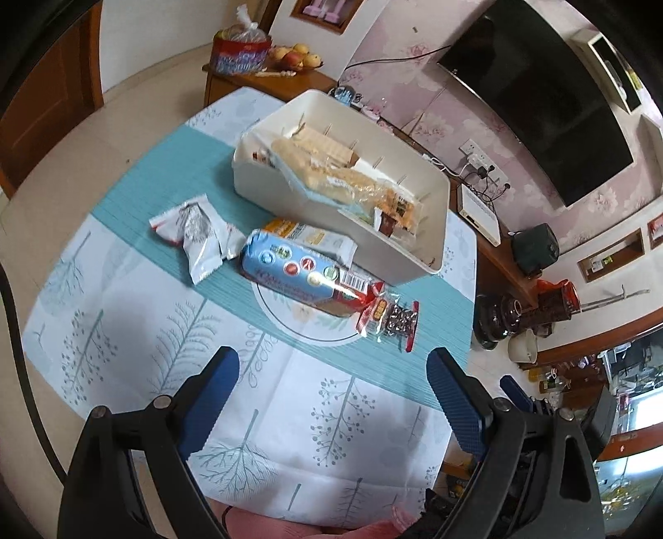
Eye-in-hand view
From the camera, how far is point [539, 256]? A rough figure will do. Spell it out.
One hundred twelve centimetres
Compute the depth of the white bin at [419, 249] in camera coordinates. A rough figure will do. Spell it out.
Forty centimetres
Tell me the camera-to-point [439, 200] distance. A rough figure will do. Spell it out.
Forty-two centimetres
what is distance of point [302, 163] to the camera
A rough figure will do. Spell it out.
Twenty-six centimetres
